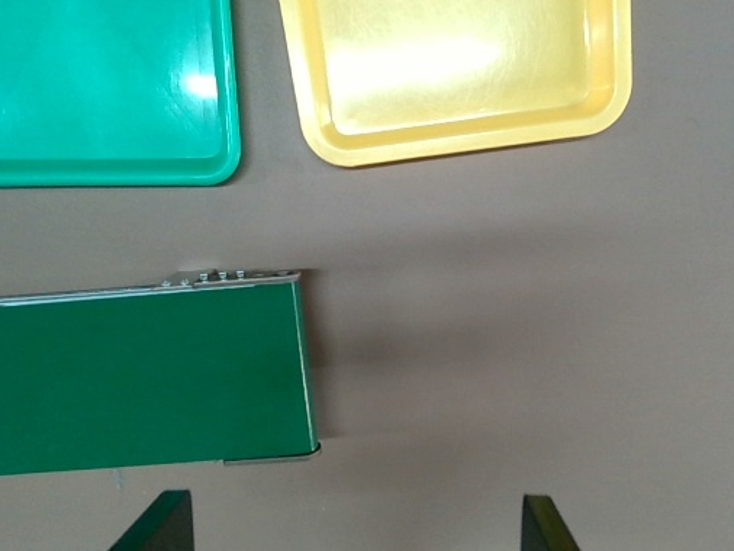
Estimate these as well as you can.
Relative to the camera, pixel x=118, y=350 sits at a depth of 0.457m.
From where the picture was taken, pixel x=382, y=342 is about 0.522m away.
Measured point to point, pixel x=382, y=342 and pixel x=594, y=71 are 0.295m apart.
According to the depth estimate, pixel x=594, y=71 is 0.458m from the camera.
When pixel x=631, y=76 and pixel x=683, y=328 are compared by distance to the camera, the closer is pixel x=631, y=76.
